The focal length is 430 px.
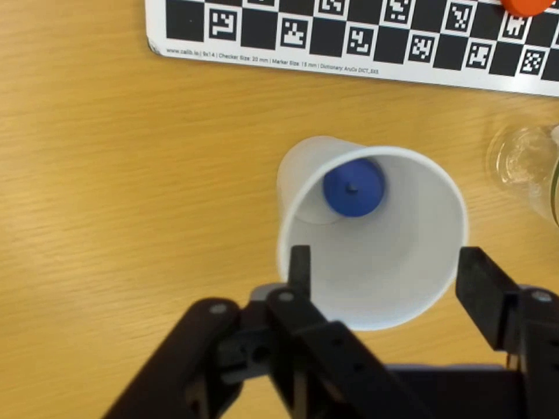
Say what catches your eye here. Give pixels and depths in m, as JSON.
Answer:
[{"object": "blue disc", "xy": [353, 187], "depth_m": 0.272}]

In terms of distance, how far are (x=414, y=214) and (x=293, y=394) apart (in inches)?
6.40

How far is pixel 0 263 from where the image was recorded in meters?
0.28

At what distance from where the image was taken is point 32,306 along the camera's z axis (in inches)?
11.41

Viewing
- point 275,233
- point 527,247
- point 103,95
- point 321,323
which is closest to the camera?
point 321,323

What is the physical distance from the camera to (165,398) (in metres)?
0.09

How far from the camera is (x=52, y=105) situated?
0.25 meters

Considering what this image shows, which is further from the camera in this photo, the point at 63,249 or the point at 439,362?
the point at 439,362

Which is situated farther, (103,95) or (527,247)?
(527,247)

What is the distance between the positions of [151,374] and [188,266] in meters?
0.21

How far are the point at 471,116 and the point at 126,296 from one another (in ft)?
0.87

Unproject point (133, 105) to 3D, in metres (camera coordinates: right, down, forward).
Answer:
(-0.084, -0.060, 0.255)

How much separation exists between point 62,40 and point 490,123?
27.0 cm

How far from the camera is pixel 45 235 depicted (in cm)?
27.4

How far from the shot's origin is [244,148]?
10.71 inches

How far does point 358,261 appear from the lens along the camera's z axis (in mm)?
245

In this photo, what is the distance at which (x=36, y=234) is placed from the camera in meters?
0.27

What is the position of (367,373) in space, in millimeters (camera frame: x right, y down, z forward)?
(17, 33, 83)
